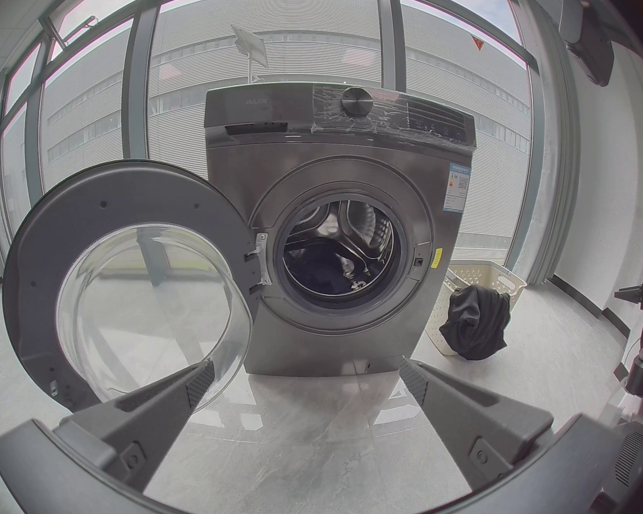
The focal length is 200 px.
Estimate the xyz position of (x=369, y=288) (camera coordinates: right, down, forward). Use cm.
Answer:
(14.1, 9.1, 57.3)

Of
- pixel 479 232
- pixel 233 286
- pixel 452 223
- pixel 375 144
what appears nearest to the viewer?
pixel 233 286

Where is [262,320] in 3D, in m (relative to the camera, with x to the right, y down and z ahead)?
(-0.160, 0.173, 0.518)

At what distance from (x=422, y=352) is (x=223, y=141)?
39.67 inches

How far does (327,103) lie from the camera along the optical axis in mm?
320

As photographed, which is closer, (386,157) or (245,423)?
(386,157)

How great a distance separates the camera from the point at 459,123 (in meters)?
0.348

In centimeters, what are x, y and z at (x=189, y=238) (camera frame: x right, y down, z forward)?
(-19.4, -2.9, 25.9)

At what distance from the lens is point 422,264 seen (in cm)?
49.1

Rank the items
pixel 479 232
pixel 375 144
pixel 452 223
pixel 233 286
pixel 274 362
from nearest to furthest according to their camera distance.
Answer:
pixel 233 286
pixel 375 144
pixel 452 223
pixel 274 362
pixel 479 232

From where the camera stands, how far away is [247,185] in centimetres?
37.6

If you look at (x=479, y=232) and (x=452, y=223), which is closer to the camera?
(x=452, y=223)

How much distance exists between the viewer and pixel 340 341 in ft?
1.884

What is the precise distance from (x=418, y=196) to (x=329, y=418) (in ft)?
2.208

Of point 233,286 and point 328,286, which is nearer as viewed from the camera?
point 233,286

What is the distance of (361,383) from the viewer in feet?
2.116

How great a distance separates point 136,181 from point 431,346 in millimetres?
1088

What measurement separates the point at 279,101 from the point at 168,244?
0.314m

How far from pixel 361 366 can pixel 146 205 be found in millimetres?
730

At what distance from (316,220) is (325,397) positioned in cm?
61.5

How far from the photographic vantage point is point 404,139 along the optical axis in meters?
0.357

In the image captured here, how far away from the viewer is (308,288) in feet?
1.969

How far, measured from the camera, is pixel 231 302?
0.294 metres
